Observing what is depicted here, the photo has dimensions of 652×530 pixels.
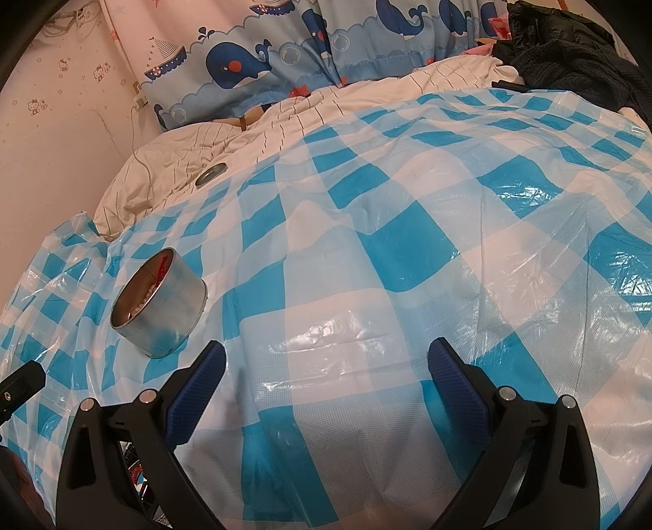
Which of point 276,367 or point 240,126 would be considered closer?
point 276,367

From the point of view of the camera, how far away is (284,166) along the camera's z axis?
1.090 feet

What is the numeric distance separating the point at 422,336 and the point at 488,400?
5.4cm

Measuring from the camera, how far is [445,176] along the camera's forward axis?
167mm

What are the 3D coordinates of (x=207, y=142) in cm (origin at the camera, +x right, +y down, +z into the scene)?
(-45.8, -49.9, 78.4)

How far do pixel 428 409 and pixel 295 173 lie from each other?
30.9 cm

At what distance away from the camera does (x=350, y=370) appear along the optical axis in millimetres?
106

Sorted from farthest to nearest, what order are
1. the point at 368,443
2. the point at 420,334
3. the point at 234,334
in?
the point at 234,334 → the point at 420,334 → the point at 368,443

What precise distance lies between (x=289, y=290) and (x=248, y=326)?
0.106ft

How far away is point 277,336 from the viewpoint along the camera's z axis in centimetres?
12.4

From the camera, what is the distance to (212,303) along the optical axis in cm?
20.0

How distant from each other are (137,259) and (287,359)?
0.354m

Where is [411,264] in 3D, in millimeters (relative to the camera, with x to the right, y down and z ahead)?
(51, -6, 145)

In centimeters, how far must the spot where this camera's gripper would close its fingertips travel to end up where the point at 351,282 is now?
3.4

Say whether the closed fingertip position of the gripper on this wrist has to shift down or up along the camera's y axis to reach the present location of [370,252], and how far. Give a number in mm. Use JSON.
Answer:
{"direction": "up", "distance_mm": 51}

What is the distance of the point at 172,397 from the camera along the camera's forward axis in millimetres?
65

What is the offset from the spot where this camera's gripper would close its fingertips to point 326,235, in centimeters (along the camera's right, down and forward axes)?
(-0.2, -6.2, 3.7)

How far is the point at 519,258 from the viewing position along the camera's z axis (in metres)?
0.110

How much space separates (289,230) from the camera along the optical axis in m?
0.196

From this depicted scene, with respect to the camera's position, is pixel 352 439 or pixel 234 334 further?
pixel 234 334

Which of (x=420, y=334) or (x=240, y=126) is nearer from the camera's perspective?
(x=420, y=334)

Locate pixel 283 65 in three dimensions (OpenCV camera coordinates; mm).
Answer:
(-163, -775, 682)

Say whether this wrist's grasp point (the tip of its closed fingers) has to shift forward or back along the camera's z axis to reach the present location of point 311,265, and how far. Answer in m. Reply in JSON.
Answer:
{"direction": "forward", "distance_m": 0.021}

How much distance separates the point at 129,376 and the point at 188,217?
1.006ft

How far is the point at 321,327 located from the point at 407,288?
0.054 metres

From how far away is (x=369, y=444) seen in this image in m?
0.083

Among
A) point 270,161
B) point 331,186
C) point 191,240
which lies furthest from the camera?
point 270,161
